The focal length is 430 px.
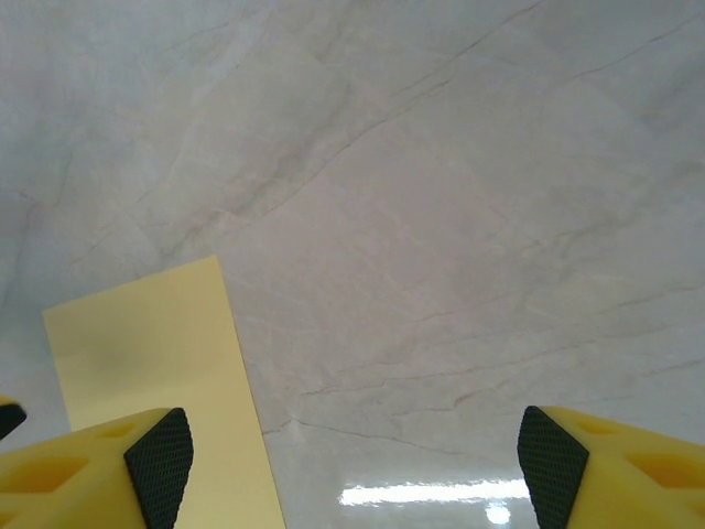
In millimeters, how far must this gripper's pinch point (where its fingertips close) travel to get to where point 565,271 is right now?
117

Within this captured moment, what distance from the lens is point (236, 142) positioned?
0.765 feet

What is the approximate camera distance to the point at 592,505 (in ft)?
0.218

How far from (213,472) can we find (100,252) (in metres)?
0.165

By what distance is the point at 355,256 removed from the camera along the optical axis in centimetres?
20.8

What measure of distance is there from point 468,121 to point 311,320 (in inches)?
4.73

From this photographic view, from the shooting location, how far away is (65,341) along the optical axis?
0.328 m

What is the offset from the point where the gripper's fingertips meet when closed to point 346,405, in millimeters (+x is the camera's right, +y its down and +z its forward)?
(-2, 36, 127)

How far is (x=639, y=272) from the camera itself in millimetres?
157

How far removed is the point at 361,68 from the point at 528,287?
0.121m

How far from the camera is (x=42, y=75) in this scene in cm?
30.4

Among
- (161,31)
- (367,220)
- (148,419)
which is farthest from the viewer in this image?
(161,31)

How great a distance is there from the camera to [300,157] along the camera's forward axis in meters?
0.216

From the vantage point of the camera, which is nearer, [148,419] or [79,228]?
[148,419]

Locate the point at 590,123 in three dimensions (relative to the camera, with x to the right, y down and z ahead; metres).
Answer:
(0.090, -0.052, 0.158)

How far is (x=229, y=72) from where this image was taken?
23.0 cm

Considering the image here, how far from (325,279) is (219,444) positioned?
0.132 metres

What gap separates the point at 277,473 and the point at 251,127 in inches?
7.59

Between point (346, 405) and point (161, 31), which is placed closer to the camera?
point (346, 405)

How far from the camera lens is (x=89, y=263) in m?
0.304

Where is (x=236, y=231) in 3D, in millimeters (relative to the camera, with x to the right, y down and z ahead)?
(-62, -19, 240)

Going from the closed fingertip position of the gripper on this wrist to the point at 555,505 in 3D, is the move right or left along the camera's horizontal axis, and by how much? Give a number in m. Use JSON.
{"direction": "right", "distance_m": 0.036}

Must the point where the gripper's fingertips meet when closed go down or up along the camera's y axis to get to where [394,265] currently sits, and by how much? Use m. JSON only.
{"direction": "up", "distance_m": 0.036}

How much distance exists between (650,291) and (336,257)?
5.10 inches

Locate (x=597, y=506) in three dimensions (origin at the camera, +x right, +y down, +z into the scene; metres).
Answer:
(0.038, 0.036, 0.065)

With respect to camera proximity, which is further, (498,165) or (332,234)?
(332,234)

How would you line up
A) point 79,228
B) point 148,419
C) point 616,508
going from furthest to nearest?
point 79,228 > point 148,419 > point 616,508
